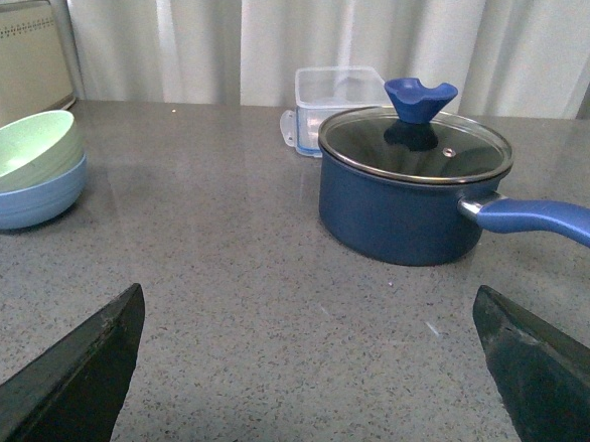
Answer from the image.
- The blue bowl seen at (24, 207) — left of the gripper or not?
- Yep.
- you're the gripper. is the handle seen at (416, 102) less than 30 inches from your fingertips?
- Yep.
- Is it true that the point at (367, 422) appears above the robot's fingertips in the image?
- Nope.
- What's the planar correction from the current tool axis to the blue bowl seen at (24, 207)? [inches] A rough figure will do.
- Left by 9 inches, down by 4 inches.
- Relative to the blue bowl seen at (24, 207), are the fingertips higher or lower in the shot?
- Lower.
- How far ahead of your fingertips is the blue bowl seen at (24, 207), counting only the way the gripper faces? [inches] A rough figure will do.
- Roughly 9 inches.
